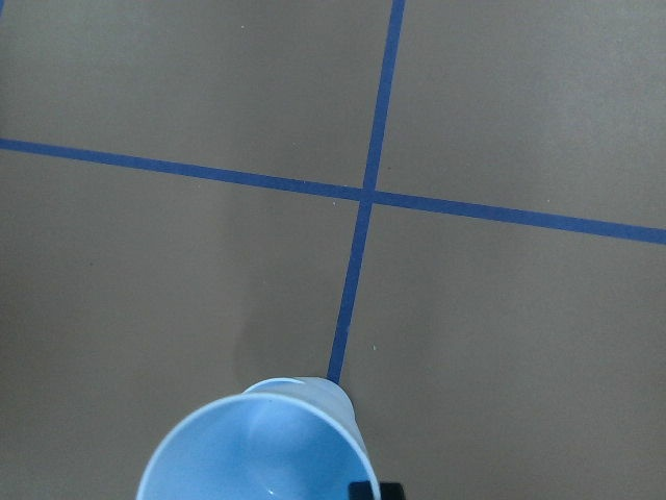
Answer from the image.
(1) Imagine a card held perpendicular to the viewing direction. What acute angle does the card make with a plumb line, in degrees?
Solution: 76
